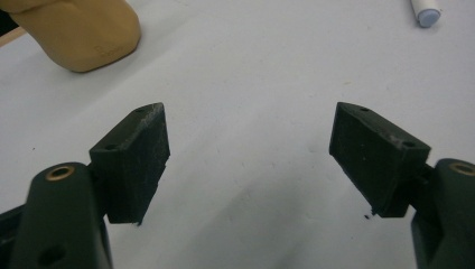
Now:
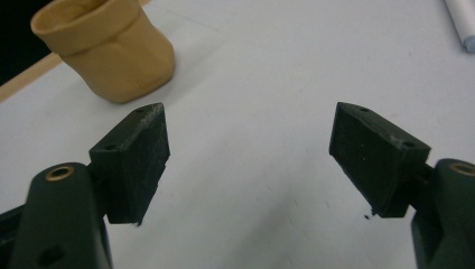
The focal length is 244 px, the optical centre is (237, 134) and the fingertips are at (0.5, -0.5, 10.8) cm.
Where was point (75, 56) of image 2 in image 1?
[25, 13]
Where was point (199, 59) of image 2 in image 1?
[166, 32]
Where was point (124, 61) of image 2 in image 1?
[82, 24]
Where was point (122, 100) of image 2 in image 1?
[83, 69]
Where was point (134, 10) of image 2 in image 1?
out of view
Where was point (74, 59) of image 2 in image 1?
[24, 17]
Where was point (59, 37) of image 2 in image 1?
out of view
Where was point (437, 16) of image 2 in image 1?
out of view
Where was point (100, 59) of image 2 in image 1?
[53, 20]
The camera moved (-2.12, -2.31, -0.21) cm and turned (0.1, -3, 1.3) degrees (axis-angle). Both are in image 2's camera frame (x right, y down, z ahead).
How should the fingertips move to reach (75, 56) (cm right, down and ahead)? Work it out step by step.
Match in image 1: (25, 13)
Lens distortion: small
With the camera's turn undone = (25, 13) rotated by (-0.1, 3, -1.3) degrees = (44, 23)
Shift in y = 23 - 56 = -33 px
Pixels from centre = 23 - 134 = -111 px
Depth = (focal length · move down - pixels from centre · move ahead) / shift = (244 · (-2.31) - (-111) · (-0.21)) / (-33) = (-563.64 - 23.31) / (-33) = -586.95 / (-33) = 17.8 cm
Right of the camera ≈ -12.0 cm
Down from the camera ≈ -5.8 cm
From the fingertips = (right, down, depth) - fingertips = (-12.0, -5.8, 17.8) - (0.5, -0.5, 10.8) = (-12.5, -5.3, 7.0) cm
If I closed now, would that point be between the fingertips? no
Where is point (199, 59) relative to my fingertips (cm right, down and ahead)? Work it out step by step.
Match in image 1: (166, 32)
Lens distortion: small
With the camera's turn undone = (166, 32) rotated by (-0.1, 3, -1.3) degrees = (177, 35)
Shift in y = 35 - 59 = -24 px
Pixels from centre = 35 - 134 = -99 px
Depth = (focal length · move down - pixels from centre · move ahead) / shift = (244 · (-2.31) - (-99) · (-0.21)) / (-24) = (-563.64 - 20.79) / (-24) = -584.43 / (-24) = 24.4 cm
Right of the camera = (x - centre x) · depth / focal length = (199 - 237) · 24.4 / 244 = -3.8 cm
Down from the camera = (y - centre y) · depth / focal length = (59 - 134) · 24.4 / 244 = -7.5 cm
From the fingertips = (right, down, depth) - fingertips = (-3.8, -7.5, 24.4) - (0.5, -0.5, 10.8) = (-4.3, -7.0, 13.6) cm
If I closed now, would that point be between the fingertips? no
